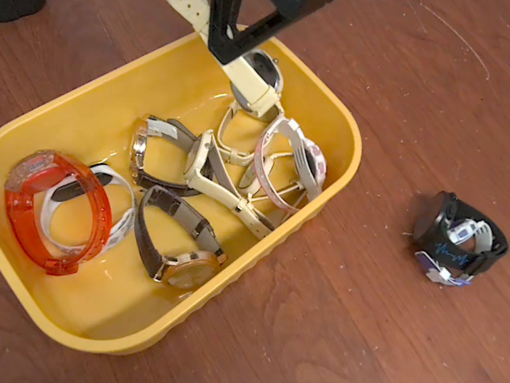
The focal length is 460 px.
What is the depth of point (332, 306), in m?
0.338
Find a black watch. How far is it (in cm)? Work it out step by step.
Pixel: (454, 264)
Edge pixels: (425, 213), (483, 272)
Size in pixels = √((483 − 425)² + (272 − 213)²) = 83 px
Actual size ≈ 6.0 cm
Distance from the camera = focal length × actual size ÷ size in pixels = 460 × 6.0 ÷ 83 = 33.3 cm
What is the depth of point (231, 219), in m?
0.354
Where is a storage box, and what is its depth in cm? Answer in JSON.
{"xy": [106, 309], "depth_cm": 30.9}
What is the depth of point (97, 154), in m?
0.355
